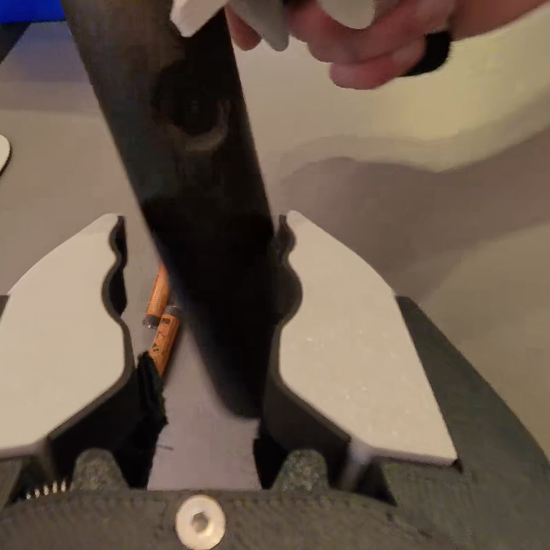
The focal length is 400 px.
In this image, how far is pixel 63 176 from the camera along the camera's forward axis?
0.909ft

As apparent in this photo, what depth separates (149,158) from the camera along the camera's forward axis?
4.02 inches

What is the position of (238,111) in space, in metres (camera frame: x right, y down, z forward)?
(-0.011, -0.046, 0.108)

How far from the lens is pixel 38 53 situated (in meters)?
0.350

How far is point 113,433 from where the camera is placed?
2.75 inches

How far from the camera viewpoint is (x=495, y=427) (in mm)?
73

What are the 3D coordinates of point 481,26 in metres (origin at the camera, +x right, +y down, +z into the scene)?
(0.083, -0.105, 0.180)

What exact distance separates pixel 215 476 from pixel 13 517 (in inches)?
6.08

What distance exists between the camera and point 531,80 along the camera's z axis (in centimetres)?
25.7

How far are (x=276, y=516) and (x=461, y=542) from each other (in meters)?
0.024

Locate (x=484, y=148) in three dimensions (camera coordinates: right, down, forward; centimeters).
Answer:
(11.1, -7.1, 24.2)

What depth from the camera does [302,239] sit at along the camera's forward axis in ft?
0.369

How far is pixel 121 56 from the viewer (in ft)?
0.300

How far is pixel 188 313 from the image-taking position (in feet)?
0.428

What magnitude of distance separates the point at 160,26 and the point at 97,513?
10.0cm

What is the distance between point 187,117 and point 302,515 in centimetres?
8.8
